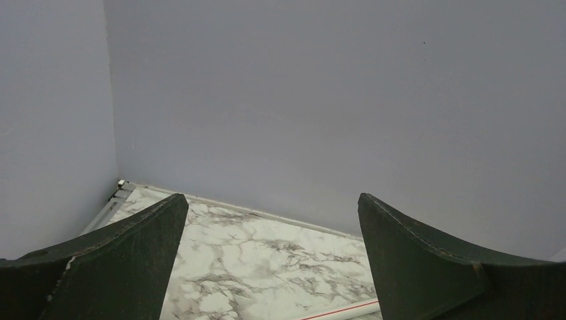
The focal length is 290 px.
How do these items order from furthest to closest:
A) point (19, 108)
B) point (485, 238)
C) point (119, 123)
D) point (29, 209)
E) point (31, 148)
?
point (485, 238)
point (119, 123)
point (29, 209)
point (31, 148)
point (19, 108)

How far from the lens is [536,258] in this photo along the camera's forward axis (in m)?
0.791

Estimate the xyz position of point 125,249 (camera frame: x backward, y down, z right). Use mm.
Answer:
(-90, 27, -51)

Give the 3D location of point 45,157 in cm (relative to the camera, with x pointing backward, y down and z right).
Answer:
(-46.1, -1.0, -38.9)

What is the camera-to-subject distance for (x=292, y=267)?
640 mm

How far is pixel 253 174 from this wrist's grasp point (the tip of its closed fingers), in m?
0.556

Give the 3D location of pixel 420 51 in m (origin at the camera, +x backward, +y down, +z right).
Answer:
(-0.511, -0.200, 0.240)

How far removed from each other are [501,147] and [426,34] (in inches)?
12.15

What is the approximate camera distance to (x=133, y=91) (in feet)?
1.975

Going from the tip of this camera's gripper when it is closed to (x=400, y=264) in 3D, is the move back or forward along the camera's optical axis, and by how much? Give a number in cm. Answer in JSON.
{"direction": "back", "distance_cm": 5.2}

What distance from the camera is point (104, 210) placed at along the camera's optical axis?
25.42 inches

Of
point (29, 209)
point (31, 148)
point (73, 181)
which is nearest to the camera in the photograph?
point (31, 148)

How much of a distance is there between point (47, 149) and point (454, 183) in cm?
80.8

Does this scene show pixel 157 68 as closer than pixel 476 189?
Yes

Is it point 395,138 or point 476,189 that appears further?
point 476,189

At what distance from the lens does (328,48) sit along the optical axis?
52.2cm

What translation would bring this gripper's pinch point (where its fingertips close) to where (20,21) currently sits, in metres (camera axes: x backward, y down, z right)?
(-0.212, -0.198, -0.327)

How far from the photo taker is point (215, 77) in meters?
0.571

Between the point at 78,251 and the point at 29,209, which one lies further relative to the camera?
the point at 29,209

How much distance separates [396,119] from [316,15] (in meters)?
0.258

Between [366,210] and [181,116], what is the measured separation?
0.572m

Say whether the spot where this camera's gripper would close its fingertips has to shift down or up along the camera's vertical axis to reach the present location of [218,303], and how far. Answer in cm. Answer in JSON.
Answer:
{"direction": "down", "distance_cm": 23.9}

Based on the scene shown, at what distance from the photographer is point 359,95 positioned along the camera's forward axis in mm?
566

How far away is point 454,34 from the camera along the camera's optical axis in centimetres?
49.1

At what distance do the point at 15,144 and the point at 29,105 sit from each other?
5.8cm

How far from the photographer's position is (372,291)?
0.645 m

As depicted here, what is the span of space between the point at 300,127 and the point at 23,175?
47.3cm
